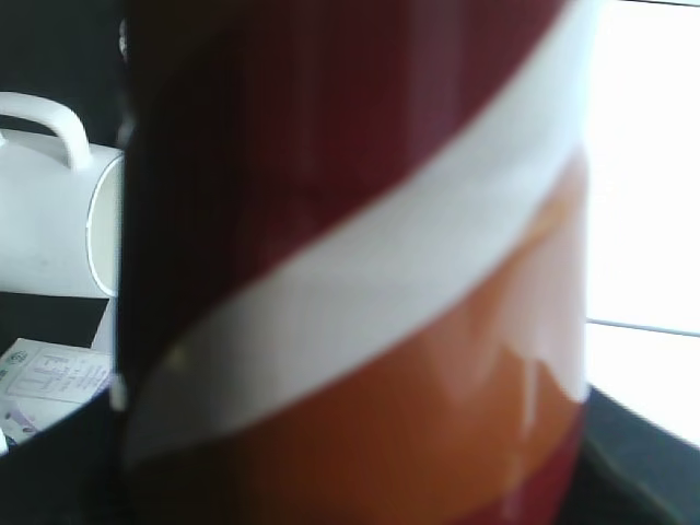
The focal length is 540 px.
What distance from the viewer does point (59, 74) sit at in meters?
0.315

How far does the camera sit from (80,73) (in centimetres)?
33.4

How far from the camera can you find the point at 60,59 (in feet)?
1.032

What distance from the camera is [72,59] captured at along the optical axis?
0.326 metres

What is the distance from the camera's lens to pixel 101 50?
357 mm
